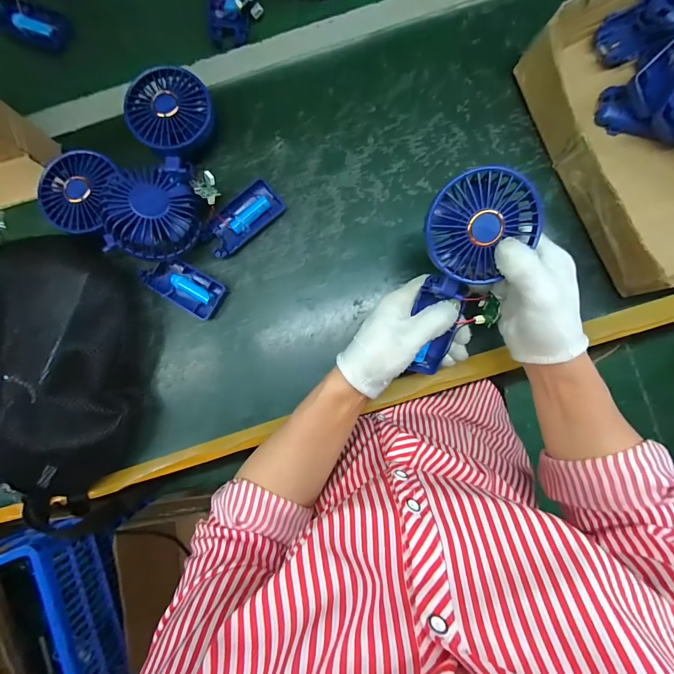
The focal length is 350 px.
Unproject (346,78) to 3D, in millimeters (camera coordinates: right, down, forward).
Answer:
(11, -296, 402)

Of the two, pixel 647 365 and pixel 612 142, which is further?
pixel 647 365

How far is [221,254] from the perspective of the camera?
386mm

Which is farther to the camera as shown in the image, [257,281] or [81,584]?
[81,584]

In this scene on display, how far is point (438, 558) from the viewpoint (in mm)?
234

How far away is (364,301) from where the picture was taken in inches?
15.42

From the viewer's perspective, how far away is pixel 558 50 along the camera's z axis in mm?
334

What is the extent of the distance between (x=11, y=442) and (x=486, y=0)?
0.694 metres

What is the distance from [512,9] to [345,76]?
21.0 centimetres

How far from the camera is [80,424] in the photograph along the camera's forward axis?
0.356 meters

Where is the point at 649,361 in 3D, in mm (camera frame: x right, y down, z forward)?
(1048, 81, 1173)

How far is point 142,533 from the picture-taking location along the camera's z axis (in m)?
0.848

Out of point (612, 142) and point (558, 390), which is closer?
point (558, 390)

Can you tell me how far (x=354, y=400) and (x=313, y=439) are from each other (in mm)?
54

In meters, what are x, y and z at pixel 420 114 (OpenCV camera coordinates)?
(0.095, -0.252, 0.398)

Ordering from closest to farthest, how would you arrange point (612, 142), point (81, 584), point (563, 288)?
point (563, 288) → point (612, 142) → point (81, 584)

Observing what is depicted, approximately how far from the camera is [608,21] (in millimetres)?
366

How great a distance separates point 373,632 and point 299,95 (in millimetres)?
500

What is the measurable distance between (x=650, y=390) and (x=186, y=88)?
1543 millimetres

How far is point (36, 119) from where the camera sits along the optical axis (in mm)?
405

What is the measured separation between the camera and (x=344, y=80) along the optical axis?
40.2 cm

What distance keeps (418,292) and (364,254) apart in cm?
10.3

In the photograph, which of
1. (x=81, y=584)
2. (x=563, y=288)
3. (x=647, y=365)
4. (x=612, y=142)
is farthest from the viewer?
(x=647, y=365)
